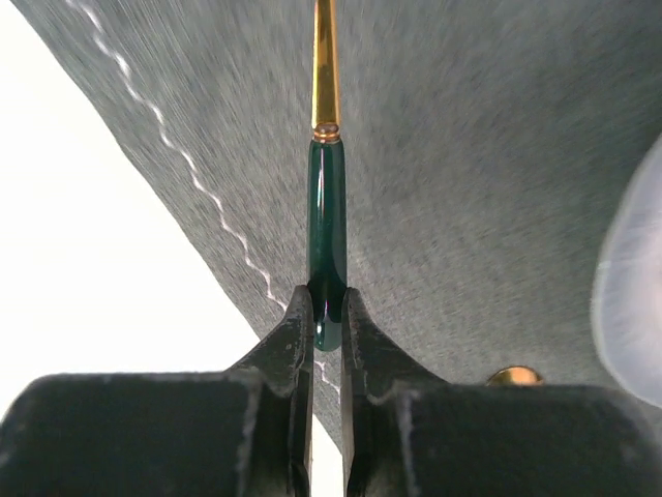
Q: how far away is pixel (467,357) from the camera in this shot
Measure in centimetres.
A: Looks like 23.7 centimetres.
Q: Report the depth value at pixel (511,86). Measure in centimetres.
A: 16.8 centimetres, roughly.
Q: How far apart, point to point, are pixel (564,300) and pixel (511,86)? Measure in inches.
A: Just about 4.8 inches.
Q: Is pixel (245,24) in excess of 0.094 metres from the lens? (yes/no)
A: Yes.
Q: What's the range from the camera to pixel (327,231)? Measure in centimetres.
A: Its depth is about 13.4 centimetres.
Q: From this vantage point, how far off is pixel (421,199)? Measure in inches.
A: Approximately 7.4 inches.
